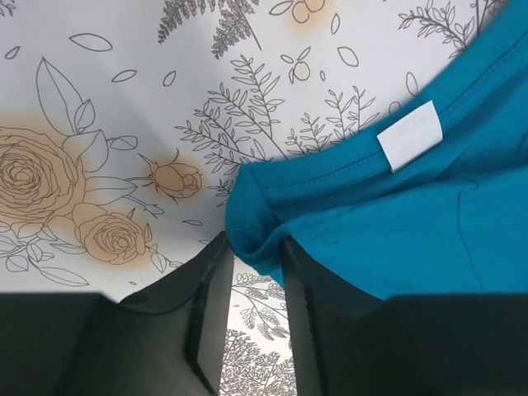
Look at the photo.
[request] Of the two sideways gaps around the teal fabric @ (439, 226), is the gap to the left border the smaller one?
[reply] No.
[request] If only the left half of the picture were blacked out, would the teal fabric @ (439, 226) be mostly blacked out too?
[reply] No.
